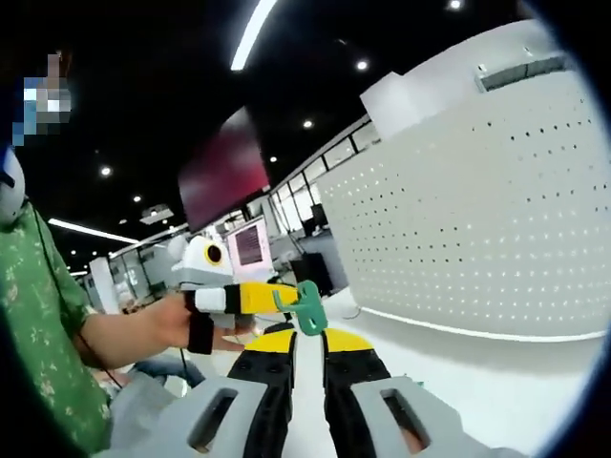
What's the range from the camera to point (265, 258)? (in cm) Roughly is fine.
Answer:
80
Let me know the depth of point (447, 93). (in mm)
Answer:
1546
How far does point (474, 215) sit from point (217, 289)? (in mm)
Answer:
326
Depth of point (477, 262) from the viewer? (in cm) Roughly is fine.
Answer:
22
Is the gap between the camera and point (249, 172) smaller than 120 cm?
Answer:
yes
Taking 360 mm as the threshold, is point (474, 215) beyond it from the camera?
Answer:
no
